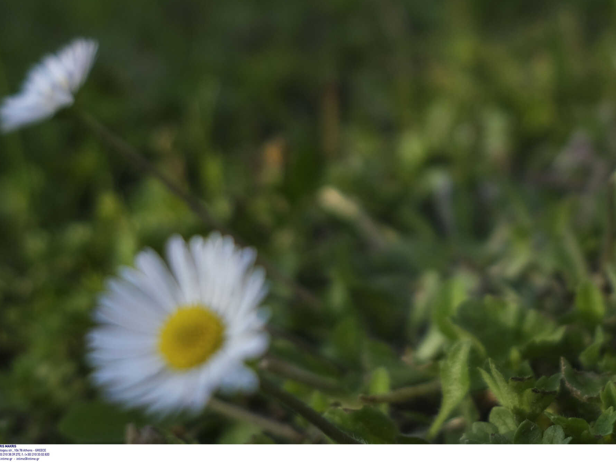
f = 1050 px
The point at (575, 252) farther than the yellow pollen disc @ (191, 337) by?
Around 0.036 meters, I think.
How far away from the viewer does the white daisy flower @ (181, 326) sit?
0.122 meters or so.
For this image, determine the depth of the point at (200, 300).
The depth is 0.124 meters.
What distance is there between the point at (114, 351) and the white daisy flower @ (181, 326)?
The distance is about 0.009 meters.
